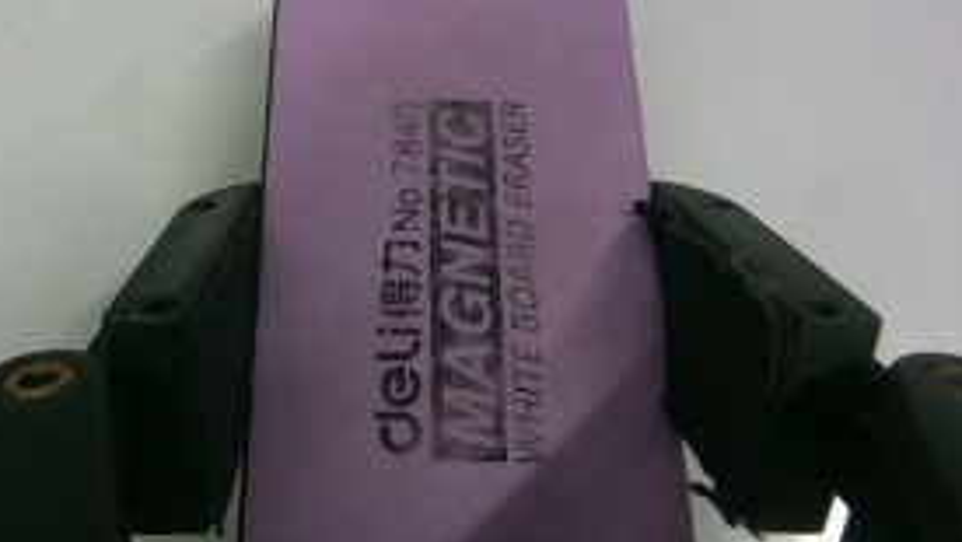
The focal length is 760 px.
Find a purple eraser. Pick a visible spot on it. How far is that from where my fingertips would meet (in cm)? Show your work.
Where the fingertips would meet: pixel (446, 267), depth ~ 11.4 cm
Purple eraser: pixel (467, 505), depth ~ 7.6 cm
Forward = object depth - fingertip depth = 7.6 - 11.4 = -3.8 cm
Right of the fingertips ~ -0.1 cm
Down from the fingertips ~ 2.2 cm
Total distance = sqrt(forward**2 + right**2 + down**2) = sqrt((-3.8)**2 + (-0.1)**2 + 2.2**2) = 4.4 cm
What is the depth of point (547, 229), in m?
0.087
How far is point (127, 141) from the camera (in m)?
0.134
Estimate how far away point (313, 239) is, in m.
0.086
